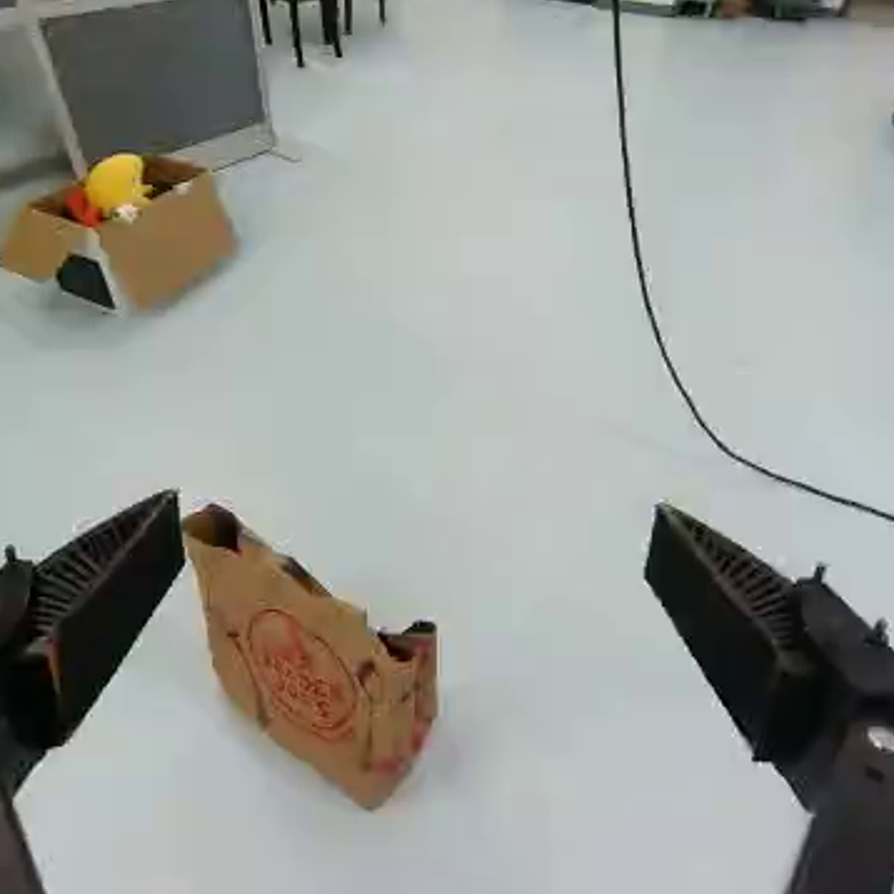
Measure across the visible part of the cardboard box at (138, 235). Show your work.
Real size ~ 59.4 cm
Endpoints: (27, 276), (219, 206)
Apparent size = sqrt((219 - 27)**2 + (276 - 206)**2) = 204 px
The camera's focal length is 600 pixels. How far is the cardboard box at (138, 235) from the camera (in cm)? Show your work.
Depth = focal length * real size / apparent size = 600 * 59.4 / 204 = 174.7 cm
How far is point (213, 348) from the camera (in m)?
1.731
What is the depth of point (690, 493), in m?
1.321
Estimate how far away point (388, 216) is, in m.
2.404
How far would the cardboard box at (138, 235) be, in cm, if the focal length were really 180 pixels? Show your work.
Depth = focal length * real size / apparent size = 180 * 59.4 / 204 = 52.4 cm
